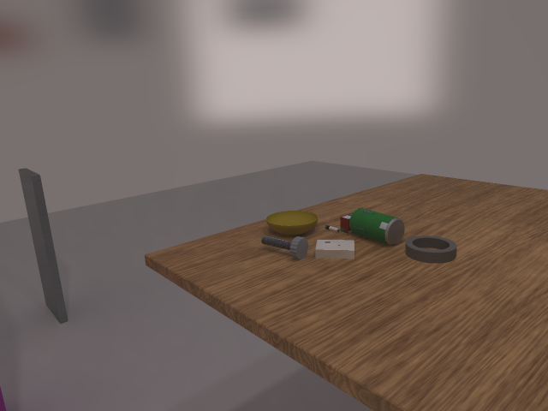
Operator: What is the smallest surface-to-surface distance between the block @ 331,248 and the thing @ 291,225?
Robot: Roughly 7.5 centimetres.
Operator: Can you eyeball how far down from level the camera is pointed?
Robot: Roughly 15 deg.
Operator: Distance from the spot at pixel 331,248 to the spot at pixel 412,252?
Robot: Roughly 16.9 centimetres.
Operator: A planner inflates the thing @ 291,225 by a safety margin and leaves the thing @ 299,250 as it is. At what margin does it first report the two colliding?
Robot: Roughly 7.0 centimetres.
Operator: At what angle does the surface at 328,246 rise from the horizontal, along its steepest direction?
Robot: Roughly 1 deg.
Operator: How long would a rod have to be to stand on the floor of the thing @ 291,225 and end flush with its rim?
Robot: Roughly 3.0 centimetres.
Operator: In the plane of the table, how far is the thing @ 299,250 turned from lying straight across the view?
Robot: Roughly 38 deg.
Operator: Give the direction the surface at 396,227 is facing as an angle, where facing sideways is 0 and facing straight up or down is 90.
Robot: Roughly 1 deg.
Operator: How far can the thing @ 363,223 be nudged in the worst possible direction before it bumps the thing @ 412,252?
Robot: Roughly 2.8 centimetres.
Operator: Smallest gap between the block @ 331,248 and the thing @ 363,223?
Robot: Roughly 5.1 centimetres.
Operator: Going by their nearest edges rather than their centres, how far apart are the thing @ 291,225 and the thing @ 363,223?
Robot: Roughly 8.2 centimetres.
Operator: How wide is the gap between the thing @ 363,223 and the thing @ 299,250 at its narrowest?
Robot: Roughly 15.5 centimetres.
